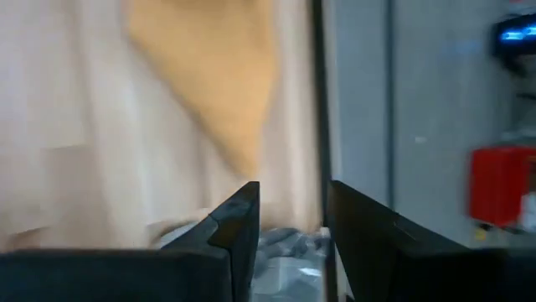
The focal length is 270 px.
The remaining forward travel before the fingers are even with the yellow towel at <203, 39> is 28 centimeters.
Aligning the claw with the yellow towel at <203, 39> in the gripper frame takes 9 centimeters to the left and 7 centimeters up.
